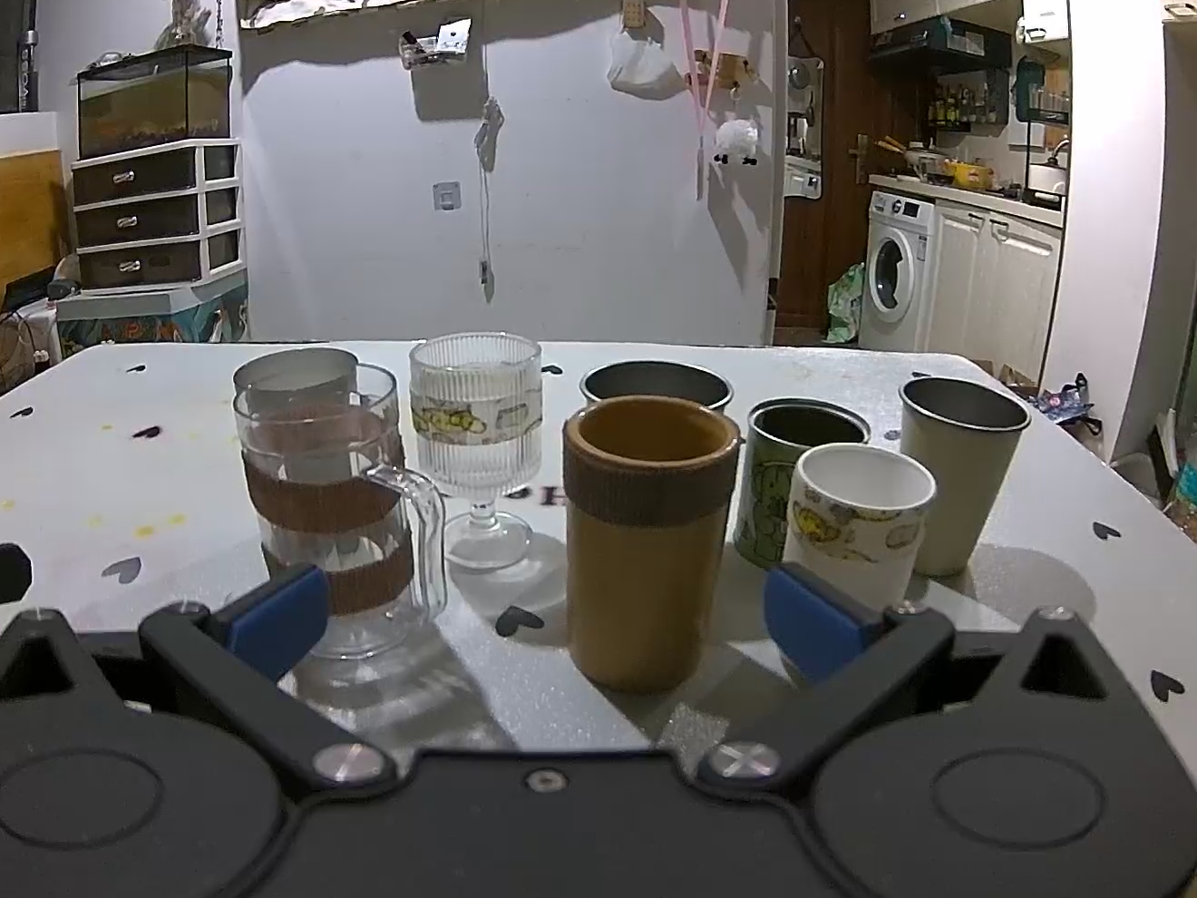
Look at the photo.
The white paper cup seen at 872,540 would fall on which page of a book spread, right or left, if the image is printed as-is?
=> right
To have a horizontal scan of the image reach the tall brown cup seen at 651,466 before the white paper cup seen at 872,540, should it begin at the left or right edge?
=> left
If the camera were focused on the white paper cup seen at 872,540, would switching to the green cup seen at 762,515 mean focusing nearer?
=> no
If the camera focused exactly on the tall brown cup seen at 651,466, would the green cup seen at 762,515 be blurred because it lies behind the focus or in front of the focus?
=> behind the focus
